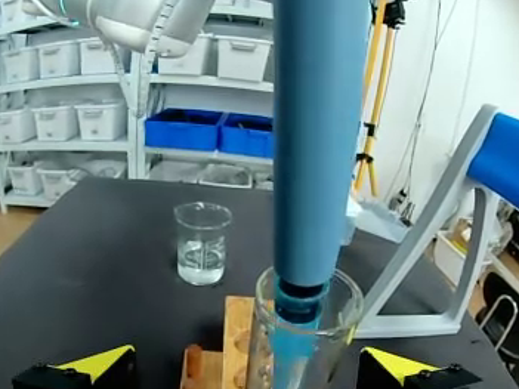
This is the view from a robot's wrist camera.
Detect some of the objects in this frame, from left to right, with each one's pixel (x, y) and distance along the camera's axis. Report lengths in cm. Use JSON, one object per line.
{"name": "white storage bin", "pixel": [21, 65], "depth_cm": 136.8}
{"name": "white storage bin", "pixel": [24, 176], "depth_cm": 176.1}
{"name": "white storage bin", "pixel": [52, 123], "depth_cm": 157.5}
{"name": "white storage bin", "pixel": [62, 58], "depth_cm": 139.4}
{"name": "white storage bin", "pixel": [95, 58], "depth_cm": 141.7}
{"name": "white storage bin", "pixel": [101, 120], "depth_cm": 160.9}
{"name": "blue plastic bin", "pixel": [187, 129], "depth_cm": 158.7}
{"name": "white storage bin", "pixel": [194, 61], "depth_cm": 140.8}
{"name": "clear glass beaker", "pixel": [203, 227], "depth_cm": 32.9}
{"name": "white storage bin", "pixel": [238, 58], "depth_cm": 138.7}
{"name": "blue plastic bin", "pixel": [246, 135], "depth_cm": 160.3}

